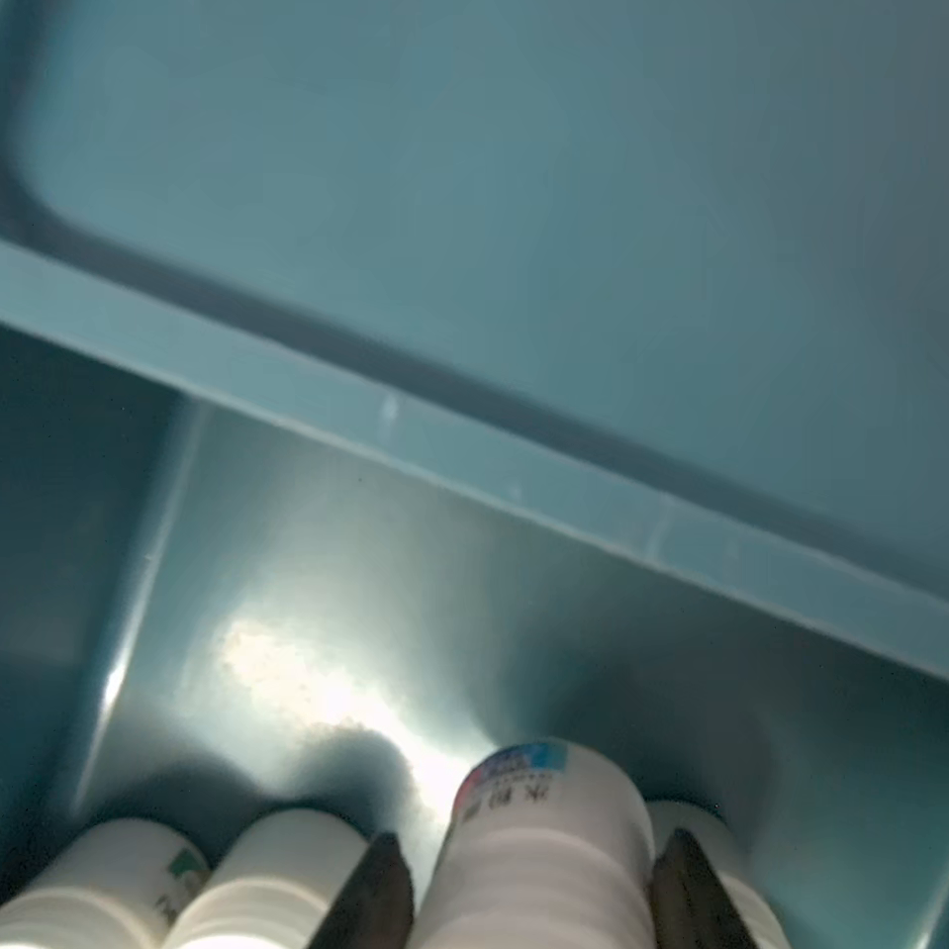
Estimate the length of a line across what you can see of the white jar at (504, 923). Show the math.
Actual size ≈ 2.8 cm
Opposite edges: (414, 923), (652, 923)
Apparent size = 652 - 414 = 238 px
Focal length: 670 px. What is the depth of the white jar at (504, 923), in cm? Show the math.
Distance = focal length · actual size / apparent size = 670 · 2.8 / 238 = 7.9 cm
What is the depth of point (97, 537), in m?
0.114
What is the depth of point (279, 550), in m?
0.130
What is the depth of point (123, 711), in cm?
13.2
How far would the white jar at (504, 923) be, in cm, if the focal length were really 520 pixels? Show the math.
Distance = focal length · actual size / apparent size = 520 · 2.8 / 238 = 6.1 cm
